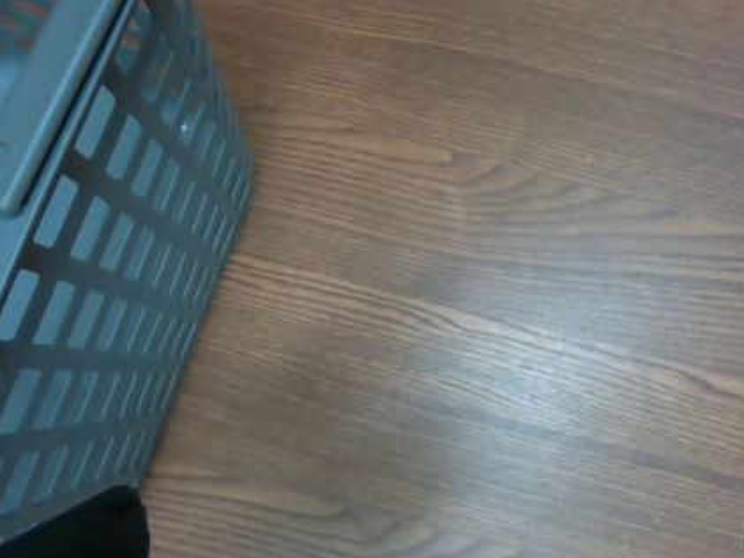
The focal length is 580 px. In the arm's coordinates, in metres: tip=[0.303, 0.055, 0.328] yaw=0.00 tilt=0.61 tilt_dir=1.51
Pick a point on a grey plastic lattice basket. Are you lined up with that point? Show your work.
Grey plastic lattice basket: at (62, 154)
Where the gripper would land if it went straight down: (418, 432)
Offset right in the image ≈ -0.122 m
Offset up in the image ≈ 0.101 m
Image right, in the arm's axes = (cos(yaw), sin(yaw)) = (cos(0.00), sin(0.00)) = (1.000, 0.000)
Image up, in the arm's axes = (-sin(yaw), cos(yaw)) = (0.000, 1.000)
Move = offset right × image right + offset up × image up = -0.122 × (1.000, 0.000) + 0.101 × (0.000, 1.000) = (-0.122, 0.101) m
Goal = tip + move = (0.303, 0.055) + (-0.122, 0.101) = (0.181, 0.156) m
Distance to move = √((-0.122)² + 0.101²) = 0.158 m
Lined up (within 0.02 m)? 0.158 ≥ 0.02, so no
